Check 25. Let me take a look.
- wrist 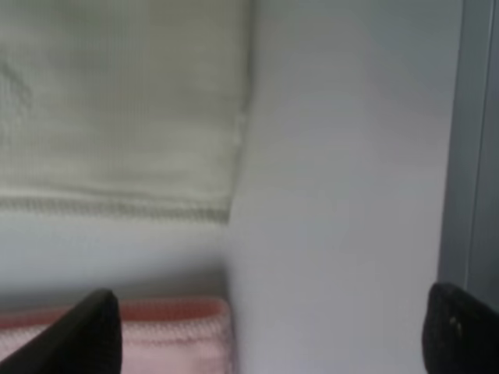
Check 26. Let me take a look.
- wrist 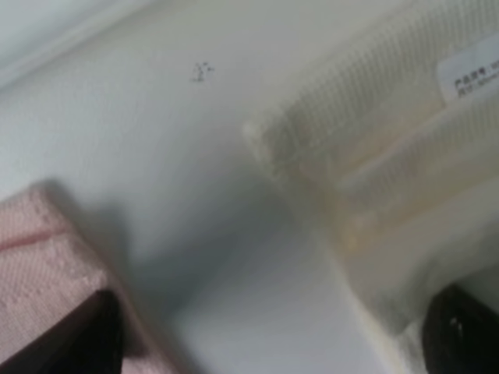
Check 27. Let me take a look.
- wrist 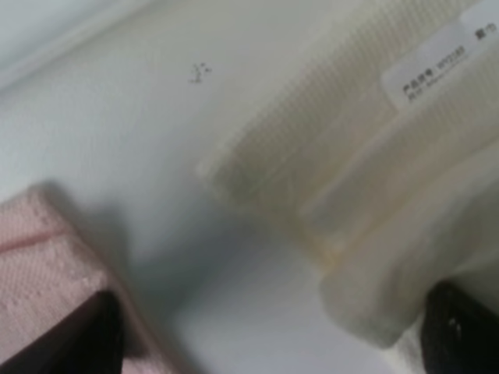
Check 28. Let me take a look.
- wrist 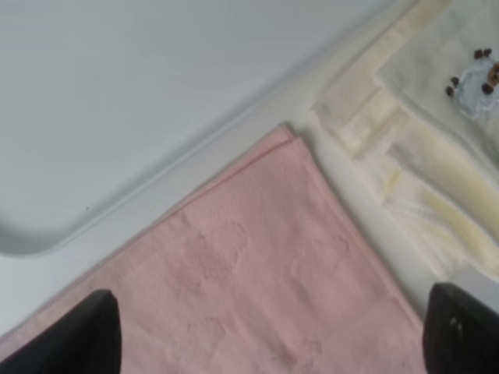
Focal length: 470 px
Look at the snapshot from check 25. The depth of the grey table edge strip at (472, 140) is 158 mm.
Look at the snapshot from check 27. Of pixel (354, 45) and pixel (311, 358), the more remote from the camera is pixel (311, 358).
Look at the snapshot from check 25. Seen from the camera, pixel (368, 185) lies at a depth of 159 mm.
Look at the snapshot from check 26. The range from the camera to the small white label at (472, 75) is 99 mm.
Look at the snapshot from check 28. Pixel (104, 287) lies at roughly 267 mm from the camera.
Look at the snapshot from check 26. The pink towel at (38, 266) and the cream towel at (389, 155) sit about 82 mm from each other.
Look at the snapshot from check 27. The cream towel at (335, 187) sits 106 mm from the camera.
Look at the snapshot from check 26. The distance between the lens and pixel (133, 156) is 102 mm.
